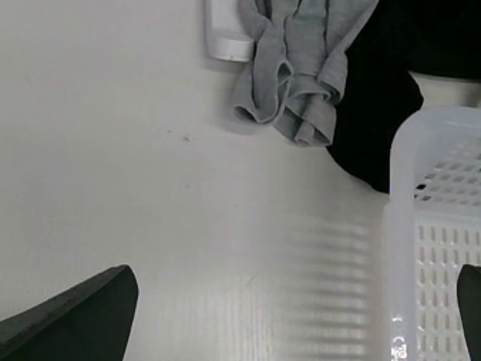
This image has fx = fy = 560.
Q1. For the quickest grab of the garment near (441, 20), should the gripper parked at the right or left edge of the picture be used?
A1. Right

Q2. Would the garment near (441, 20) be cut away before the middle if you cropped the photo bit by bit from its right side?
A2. Yes

